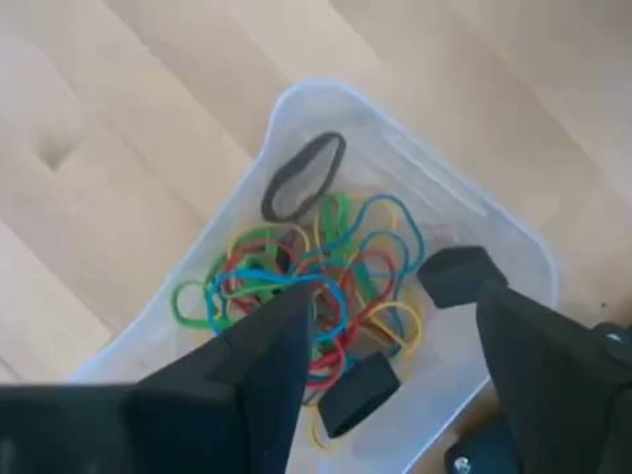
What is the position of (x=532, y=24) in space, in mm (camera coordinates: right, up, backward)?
(118, 116, -221)

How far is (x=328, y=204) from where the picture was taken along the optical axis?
0.789 ft

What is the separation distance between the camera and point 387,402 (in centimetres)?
25.2

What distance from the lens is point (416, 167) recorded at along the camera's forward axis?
23.6 centimetres

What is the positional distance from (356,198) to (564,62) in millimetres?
136

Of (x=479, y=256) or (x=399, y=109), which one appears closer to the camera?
(x=479, y=256)

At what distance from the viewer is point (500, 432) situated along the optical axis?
0.231 metres

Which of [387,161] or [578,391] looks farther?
[387,161]

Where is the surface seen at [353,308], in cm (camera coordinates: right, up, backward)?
(2.1, -3.9, -23.1)

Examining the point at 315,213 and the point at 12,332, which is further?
the point at 12,332

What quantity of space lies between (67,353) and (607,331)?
31.8 centimetres

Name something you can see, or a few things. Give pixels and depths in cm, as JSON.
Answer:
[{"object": "bin", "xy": [321, 102], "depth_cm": 23.9}]

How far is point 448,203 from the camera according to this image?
236mm

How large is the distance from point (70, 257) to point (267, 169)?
5.23 inches

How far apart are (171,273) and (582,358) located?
235 millimetres

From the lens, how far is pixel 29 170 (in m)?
0.264

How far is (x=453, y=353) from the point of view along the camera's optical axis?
24.3 cm

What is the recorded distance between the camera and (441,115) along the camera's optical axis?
0.232 meters
